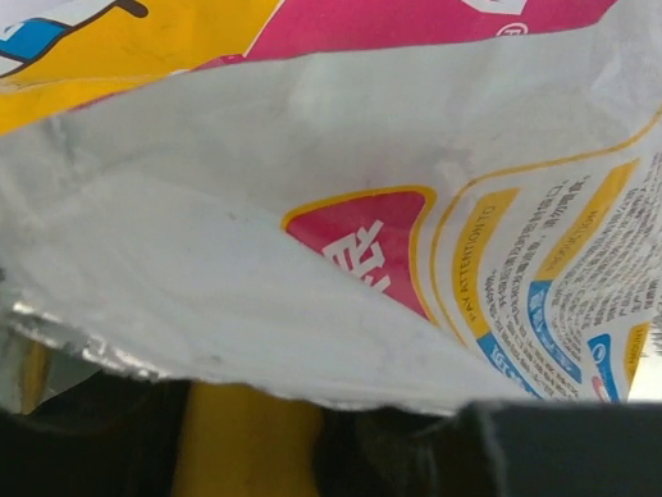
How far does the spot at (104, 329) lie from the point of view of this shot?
2.6 inches
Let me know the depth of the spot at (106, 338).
2.6 inches
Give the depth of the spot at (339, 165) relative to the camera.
4.3 inches
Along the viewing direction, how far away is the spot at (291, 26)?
5.7 inches
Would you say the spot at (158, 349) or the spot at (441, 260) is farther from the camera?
The spot at (441, 260)
